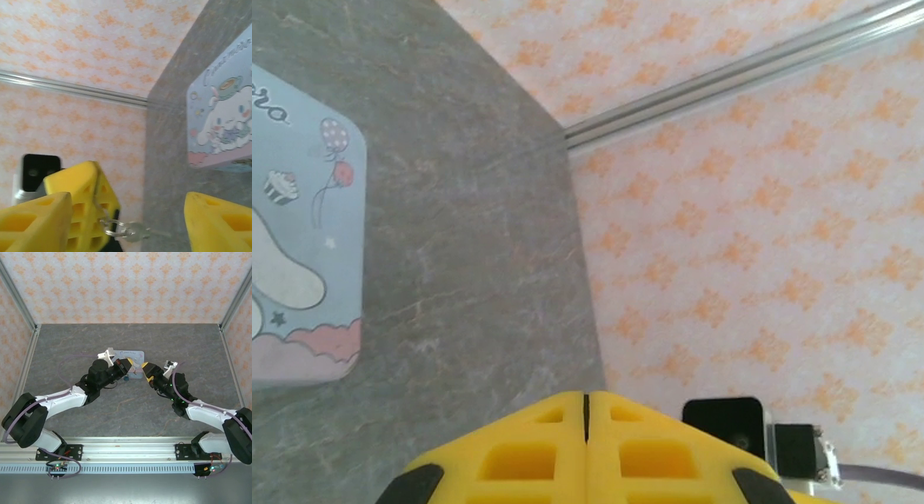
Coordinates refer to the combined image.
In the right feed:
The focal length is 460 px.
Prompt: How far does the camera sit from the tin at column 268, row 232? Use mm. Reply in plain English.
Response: The range from the camera to the tin at column 268, row 232 is 177 millimeters.

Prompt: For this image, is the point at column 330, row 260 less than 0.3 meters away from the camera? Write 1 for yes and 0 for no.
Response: 1

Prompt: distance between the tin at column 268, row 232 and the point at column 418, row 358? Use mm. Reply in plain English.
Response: Taking depth into account, the tin at column 268, row 232 and the point at column 418, row 358 are 181 millimeters apart.

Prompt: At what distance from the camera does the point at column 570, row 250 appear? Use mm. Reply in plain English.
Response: Seen from the camera, the point at column 570, row 250 lies at a depth of 661 millimeters.

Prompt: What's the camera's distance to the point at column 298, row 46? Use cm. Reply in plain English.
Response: The point at column 298, row 46 sits 30.6 centimeters from the camera.

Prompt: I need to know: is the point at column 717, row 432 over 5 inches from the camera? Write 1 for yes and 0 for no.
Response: 1

